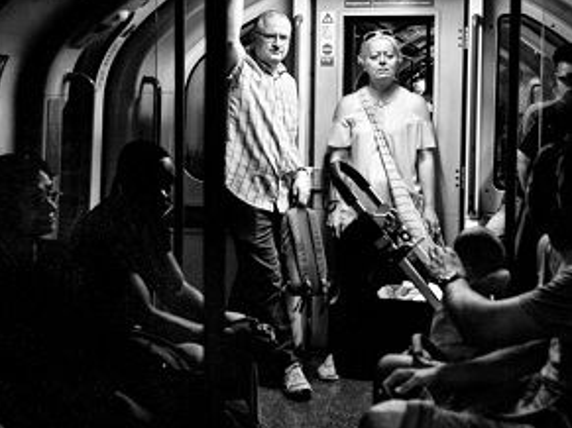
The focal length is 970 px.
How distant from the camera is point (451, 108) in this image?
21.4 feet

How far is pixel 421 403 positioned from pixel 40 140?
189 cm

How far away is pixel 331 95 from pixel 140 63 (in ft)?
5.68

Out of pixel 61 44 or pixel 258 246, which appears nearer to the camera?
pixel 61 44

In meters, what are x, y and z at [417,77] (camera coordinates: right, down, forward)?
(0.90, -0.94, 6.63)

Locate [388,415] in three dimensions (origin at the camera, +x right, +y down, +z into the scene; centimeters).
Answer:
(28, 55, 269)

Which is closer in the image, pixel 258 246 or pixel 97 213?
pixel 97 213

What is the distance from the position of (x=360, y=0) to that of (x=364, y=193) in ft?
5.10

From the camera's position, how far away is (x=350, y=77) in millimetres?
6622

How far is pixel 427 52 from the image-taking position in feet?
21.7

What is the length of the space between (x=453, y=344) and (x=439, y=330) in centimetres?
8

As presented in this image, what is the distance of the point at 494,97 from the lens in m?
6.49

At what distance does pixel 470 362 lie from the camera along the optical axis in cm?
310

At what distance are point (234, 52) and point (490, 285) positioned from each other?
8.58 feet

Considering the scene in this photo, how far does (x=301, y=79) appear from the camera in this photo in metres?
6.57

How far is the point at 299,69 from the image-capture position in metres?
6.57

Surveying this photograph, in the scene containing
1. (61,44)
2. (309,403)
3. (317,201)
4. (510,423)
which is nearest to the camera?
(510,423)

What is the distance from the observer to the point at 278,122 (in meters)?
5.90

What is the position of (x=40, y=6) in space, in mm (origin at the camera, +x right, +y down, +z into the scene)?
(-1051, -886, 4058)

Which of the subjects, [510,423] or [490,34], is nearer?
[510,423]

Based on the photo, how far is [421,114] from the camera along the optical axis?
6.37 m

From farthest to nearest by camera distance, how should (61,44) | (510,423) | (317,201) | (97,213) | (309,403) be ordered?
(317,201), (309,403), (61,44), (97,213), (510,423)

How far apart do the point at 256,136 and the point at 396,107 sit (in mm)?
1114
